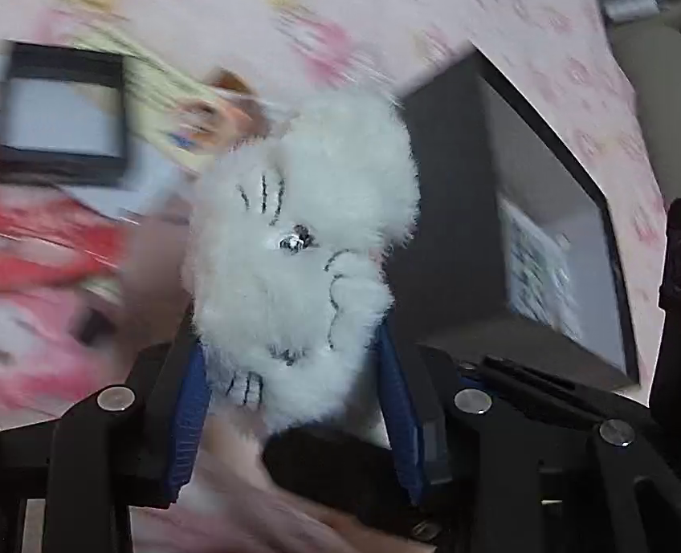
Query: For this image, determine the depth of point (125, 92).
Result: Approximately 0.207 meters
Query: How much is the distance from point (140, 24) to point (127, 256)?
Result: Approximately 0.148 meters
Query: I want to know how far point (249, 111) is from the camera.
Result: Approximately 0.266 meters
Query: Out of point (356, 260) and point (127, 256), which is closer in?
Result: Point (356, 260)
